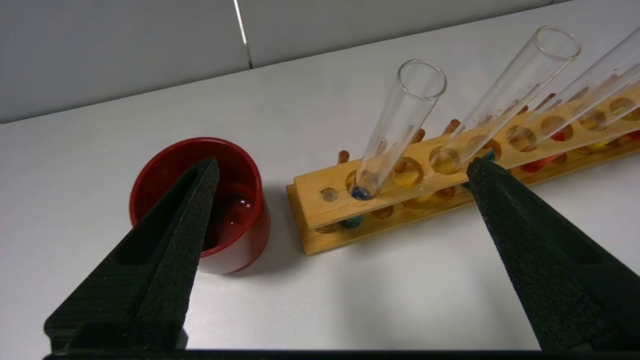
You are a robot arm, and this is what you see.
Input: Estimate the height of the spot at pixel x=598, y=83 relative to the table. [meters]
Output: Its height is 0.142 m.
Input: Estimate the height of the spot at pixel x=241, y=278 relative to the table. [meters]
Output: It's 0.000 m up.
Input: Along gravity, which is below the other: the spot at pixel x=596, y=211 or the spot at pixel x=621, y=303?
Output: It's the spot at pixel x=596, y=211.
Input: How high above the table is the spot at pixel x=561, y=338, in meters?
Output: It's 0.194 m up.
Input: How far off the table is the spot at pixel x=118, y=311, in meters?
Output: It's 0.209 m up.
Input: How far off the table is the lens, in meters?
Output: The camera is at 0.278 m.
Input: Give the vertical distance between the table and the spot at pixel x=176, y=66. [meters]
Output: Its height is 0.024 m.
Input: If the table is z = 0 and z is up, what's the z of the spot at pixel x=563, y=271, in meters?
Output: Its height is 0.202 m.
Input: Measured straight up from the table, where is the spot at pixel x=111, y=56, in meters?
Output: Its height is 0.051 m.
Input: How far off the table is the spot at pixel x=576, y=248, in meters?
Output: Its height is 0.200 m.
